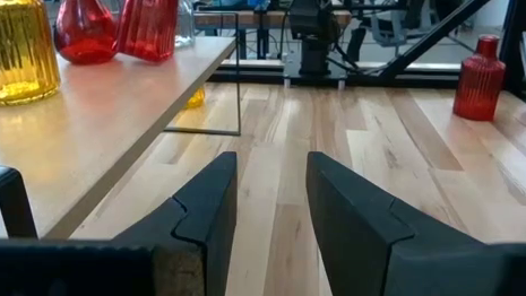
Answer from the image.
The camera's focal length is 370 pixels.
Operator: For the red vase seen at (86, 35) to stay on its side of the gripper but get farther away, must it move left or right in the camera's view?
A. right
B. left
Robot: B
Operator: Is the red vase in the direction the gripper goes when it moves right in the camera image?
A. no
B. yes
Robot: A
